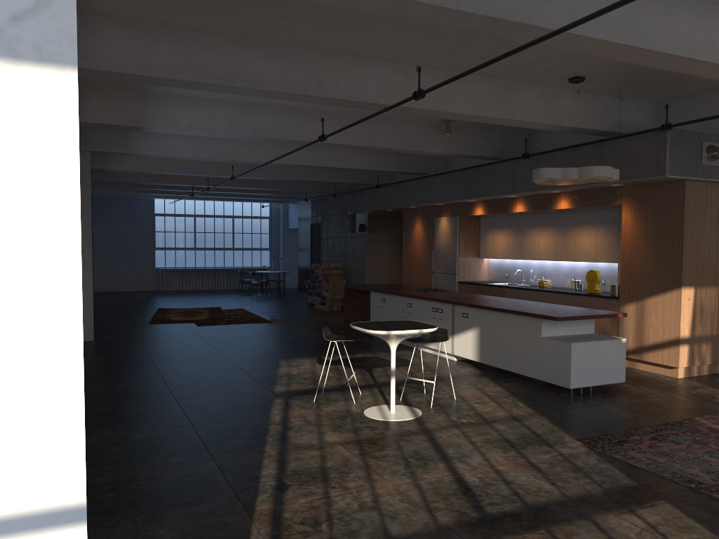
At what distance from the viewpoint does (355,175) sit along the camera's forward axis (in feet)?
54.6

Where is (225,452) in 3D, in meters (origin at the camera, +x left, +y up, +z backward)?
(1.38, -1.46, -5.36)

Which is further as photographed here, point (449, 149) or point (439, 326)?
point (449, 149)

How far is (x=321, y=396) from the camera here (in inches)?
289

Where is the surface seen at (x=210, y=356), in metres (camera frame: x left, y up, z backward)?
(2.81, -1.18, -9.94)

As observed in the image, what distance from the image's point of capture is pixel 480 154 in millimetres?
11485

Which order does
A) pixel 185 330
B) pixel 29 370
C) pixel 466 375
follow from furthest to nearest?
pixel 185 330, pixel 466 375, pixel 29 370

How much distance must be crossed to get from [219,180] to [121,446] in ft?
43.7

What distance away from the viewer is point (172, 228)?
80.3ft

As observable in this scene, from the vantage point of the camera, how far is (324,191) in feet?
63.4

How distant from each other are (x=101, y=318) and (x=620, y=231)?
1188 cm

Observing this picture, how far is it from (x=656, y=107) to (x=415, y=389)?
5.67 metres

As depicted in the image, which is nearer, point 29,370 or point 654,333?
point 29,370

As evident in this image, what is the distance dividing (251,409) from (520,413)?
9.54 ft

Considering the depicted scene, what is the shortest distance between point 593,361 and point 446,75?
156 inches

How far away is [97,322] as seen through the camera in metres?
14.2

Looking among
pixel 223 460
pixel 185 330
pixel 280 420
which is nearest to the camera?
pixel 223 460

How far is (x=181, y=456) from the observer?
5.24m

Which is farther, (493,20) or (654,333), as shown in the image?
(654,333)

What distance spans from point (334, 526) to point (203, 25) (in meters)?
4.92

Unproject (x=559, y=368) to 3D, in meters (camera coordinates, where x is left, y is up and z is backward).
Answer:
(-2.10, -1.04, -7.55)

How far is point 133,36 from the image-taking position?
6.13 meters

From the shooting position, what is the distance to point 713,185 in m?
8.58
